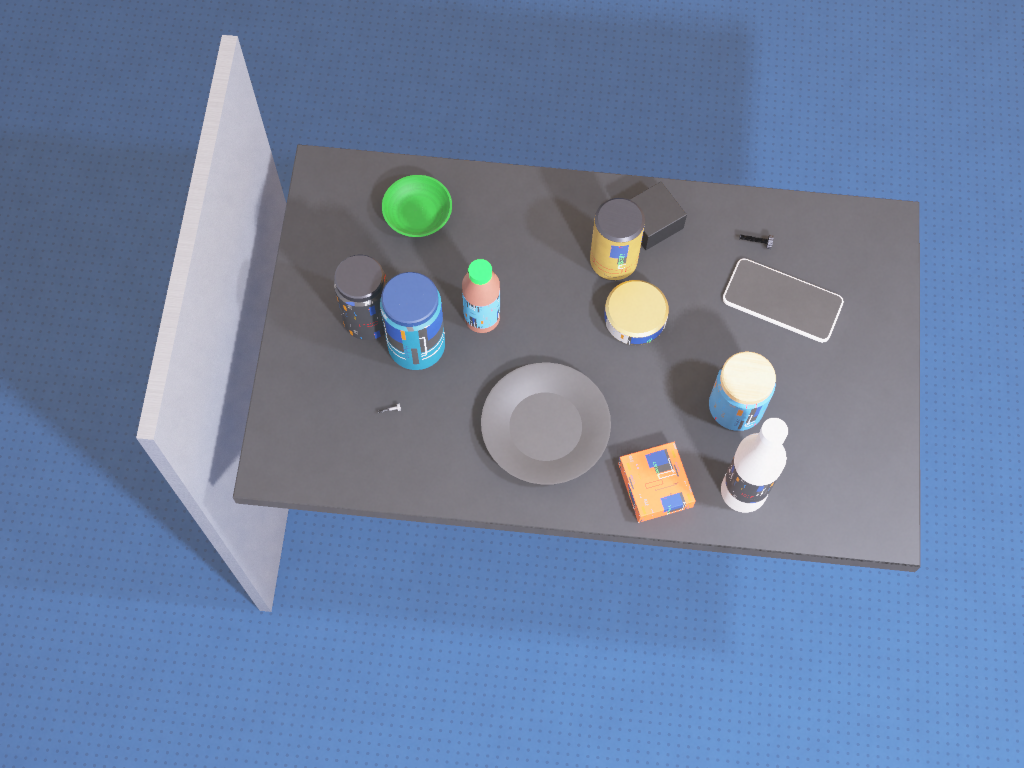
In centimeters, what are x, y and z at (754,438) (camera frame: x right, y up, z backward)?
(28.9, -6.5, -170.7)

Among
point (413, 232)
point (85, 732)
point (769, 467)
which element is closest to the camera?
point (769, 467)

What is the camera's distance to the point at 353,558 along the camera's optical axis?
8.184 ft

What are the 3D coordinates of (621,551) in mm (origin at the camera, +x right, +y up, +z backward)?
(191, -293, -2501)

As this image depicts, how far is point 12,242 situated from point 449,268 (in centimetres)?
114.0

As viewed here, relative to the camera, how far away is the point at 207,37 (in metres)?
2.893

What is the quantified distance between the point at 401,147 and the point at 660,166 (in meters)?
0.507

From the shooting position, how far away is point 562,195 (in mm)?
2026

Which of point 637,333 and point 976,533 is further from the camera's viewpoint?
point 976,533

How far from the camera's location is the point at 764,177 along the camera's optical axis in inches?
109.41

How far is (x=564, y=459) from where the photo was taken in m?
1.873

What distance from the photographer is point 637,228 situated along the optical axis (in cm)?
186.9

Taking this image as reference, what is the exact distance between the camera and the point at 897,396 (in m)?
1.915

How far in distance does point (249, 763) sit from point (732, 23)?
1.711 metres

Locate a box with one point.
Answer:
(659,214)

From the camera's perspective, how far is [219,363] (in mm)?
1914

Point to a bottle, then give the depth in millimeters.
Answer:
[755, 467], 1713 millimeters

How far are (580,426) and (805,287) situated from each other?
1.220 ft

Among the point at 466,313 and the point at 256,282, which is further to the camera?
the point at 256,282
